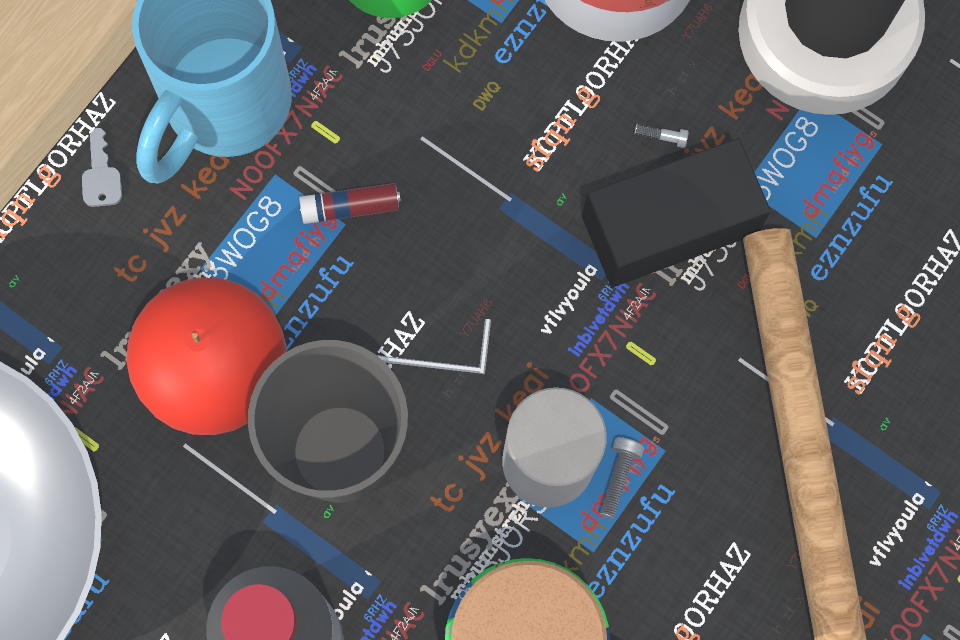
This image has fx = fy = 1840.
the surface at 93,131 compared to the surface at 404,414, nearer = the surface at 404,414
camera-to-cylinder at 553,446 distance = 851 millimetres
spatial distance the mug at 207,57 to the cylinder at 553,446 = 290 millimetres
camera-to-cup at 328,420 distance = 927 millimetres
